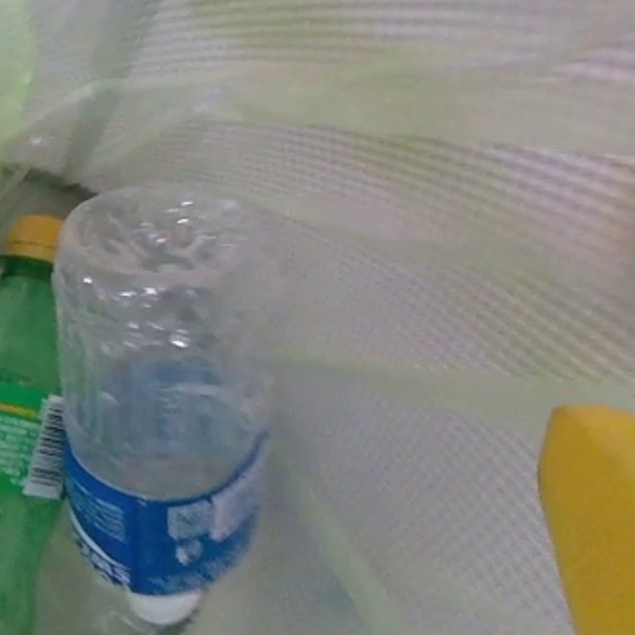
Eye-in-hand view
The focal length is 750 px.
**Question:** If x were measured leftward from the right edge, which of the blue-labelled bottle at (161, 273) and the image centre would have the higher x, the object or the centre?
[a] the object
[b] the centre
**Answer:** [a] the object

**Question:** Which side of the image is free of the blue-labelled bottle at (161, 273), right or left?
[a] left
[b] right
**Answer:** [b] right

